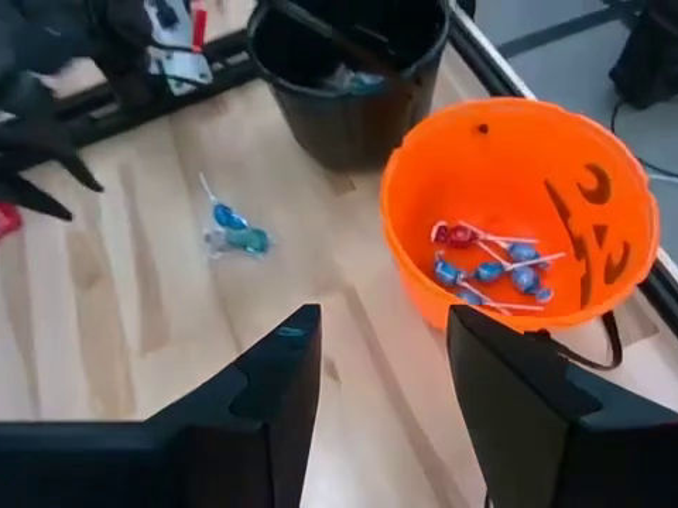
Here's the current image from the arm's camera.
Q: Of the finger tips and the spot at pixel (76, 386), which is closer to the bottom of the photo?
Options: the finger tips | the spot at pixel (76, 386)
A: the spot at pixel (76, 386)
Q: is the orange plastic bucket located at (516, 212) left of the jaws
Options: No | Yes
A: No
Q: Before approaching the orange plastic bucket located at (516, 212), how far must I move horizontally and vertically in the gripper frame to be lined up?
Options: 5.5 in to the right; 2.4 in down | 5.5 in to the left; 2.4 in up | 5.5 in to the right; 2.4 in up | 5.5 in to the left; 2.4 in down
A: 5.5 in to the right; 2.4 in down
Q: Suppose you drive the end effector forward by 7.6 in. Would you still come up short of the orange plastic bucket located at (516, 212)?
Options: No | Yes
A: Yes
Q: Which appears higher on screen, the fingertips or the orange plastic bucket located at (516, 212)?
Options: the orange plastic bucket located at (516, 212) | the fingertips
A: the orange plastic bucket located at (516, 212)
